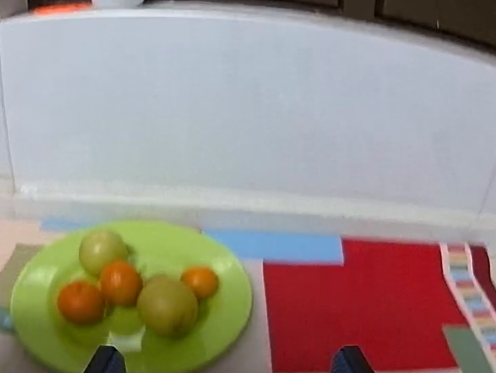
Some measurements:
The breadth of the green fruit @ 167,304 is about 5.0 cm.
Looking at the green plate @ 162,248 and the green fruit @ 167,304, the camera sits closer to the green fruit.
The straight-line distance between the green fruit @ 167,304 and the green plate @ 162,248 is 12.2 cm.
